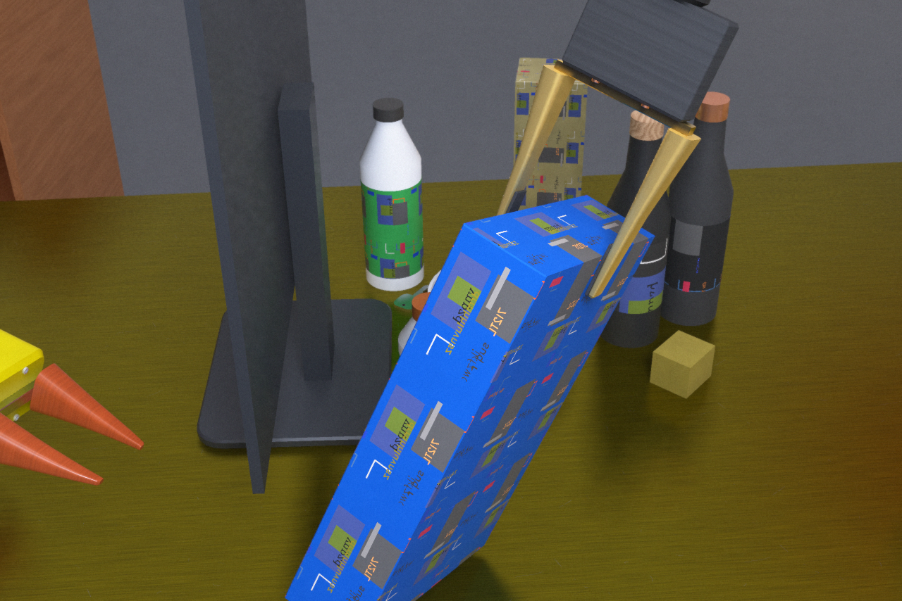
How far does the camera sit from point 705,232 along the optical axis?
3.549 ft

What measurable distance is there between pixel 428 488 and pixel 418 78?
298.6cm

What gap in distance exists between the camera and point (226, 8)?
68.3 centimetres

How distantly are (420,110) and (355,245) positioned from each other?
212.4cm

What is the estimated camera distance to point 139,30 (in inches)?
154.15

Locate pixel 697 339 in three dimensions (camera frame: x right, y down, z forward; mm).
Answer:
(229, 36, 1062)

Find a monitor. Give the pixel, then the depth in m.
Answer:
(275,245), 0.885 m

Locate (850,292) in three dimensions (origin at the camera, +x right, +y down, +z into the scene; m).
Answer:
(0.415, -0.008, 1.190)

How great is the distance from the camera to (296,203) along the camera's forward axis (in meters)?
0.95

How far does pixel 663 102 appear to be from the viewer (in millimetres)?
654

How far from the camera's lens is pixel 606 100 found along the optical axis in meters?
3.40

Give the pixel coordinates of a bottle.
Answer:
(699,221)

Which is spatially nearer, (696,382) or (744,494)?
(744,494)

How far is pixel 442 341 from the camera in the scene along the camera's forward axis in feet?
2.13

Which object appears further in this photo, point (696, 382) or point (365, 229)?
point (365, 229)

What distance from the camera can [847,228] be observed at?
1.30m

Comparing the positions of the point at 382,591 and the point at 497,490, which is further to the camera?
the point at 497,490

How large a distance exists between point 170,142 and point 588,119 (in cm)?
117.9

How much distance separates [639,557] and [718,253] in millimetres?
347
